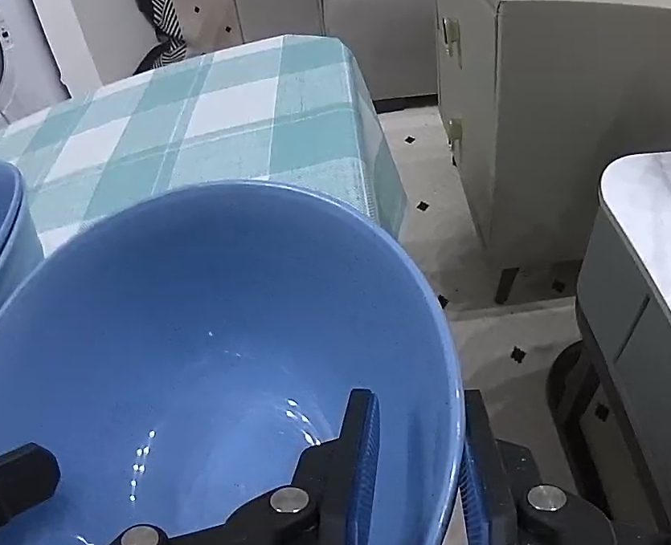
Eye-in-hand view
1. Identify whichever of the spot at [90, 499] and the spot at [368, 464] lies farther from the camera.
The spot at [90, 499]
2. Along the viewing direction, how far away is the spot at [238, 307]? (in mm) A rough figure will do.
187 mm
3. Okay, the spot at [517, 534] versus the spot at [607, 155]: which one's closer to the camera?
The spot at [517, 534]
